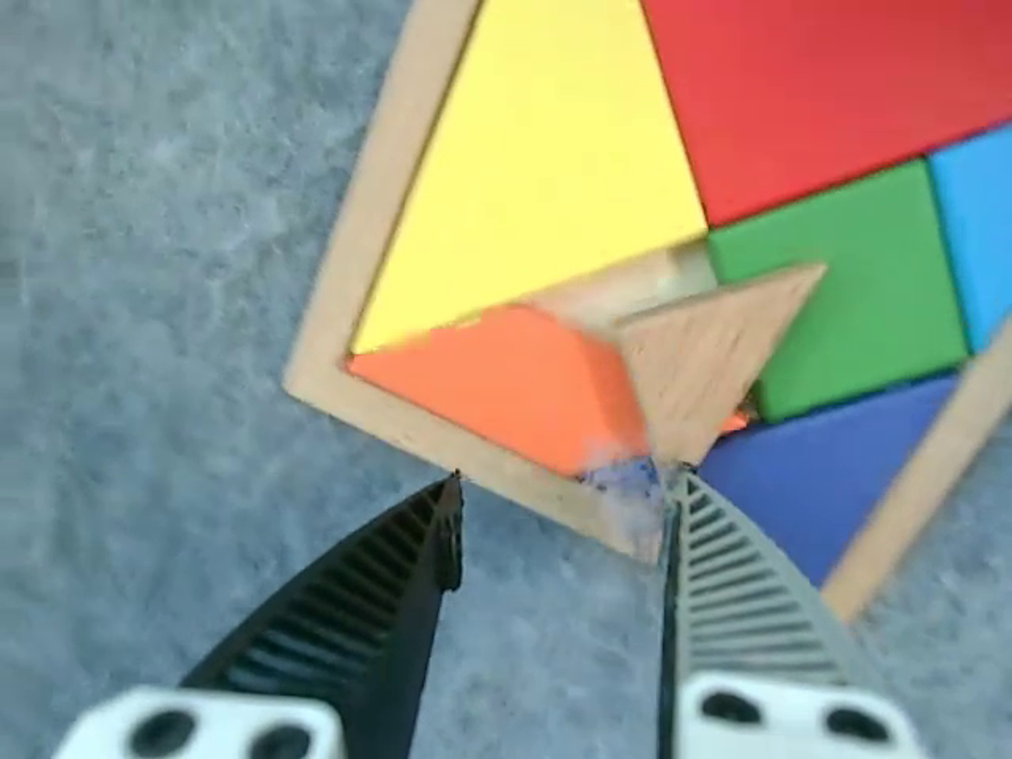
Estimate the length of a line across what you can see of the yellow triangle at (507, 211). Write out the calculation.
True span ≈ 3.8 cm
Edge pixels: (458, 68), (535, 289)
Span in the image = sqrt((535 - 458)^2 + (289 - 68)^2) = 234 px
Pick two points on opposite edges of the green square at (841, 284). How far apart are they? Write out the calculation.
True span ≈ 3.4 cm
Edge pixels: (814, 197), (874, 390)
Span in the image = sqrt((874 - 814)^2 + (390 - 197)^2) = 202 px
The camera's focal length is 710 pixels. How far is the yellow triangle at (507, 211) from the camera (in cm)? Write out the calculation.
Distance = focal length * true span / span in the image = 710 * 3.8 / 234 = 11.5 cm
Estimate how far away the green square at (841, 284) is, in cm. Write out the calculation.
Distance = focal length * true span / span in the image = 710 * 3.4 / 202 = 12.0 cm
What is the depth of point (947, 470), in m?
0.125
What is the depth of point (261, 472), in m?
0.151
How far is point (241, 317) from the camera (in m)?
0.141
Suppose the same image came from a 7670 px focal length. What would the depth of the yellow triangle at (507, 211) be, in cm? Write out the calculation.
Distance = focal length * true span / span in the image = 7670 * 3.8 / 234 = 124.6 cm
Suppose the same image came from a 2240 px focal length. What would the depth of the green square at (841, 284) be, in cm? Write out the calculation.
Distance = focal length * true span / span in the image = 2240 * 3.4 / 202 = 37.7 cm
